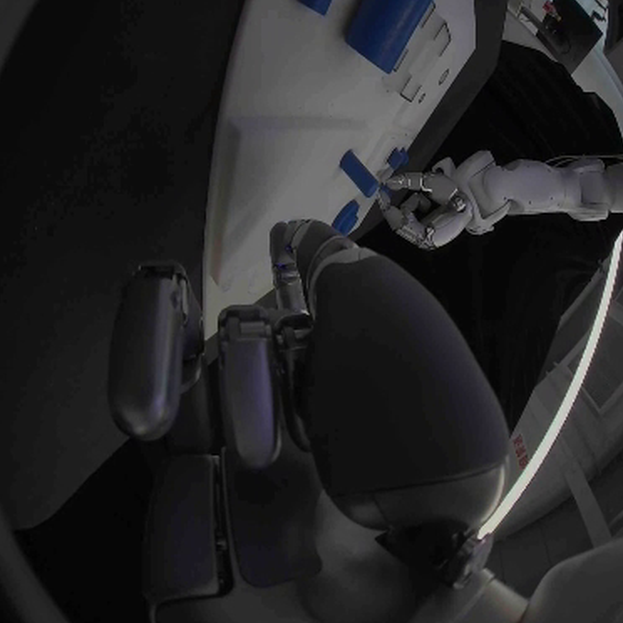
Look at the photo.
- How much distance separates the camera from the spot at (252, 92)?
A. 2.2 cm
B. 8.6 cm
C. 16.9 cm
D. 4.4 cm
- B
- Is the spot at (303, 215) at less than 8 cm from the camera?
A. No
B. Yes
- A
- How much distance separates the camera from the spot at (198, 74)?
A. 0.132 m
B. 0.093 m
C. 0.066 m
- C
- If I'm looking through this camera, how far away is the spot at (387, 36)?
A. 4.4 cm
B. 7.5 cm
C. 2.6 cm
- B
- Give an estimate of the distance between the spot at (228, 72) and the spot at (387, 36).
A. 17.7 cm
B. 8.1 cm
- B
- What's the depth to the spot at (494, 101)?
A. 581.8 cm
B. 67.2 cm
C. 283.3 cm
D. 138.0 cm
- B
